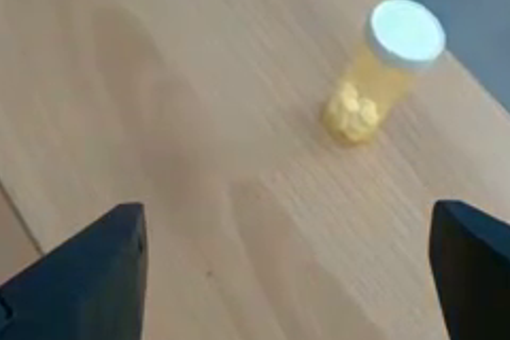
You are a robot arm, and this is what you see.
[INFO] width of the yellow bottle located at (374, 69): 2.3 cm.
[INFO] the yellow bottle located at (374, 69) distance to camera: 24.0 cm.
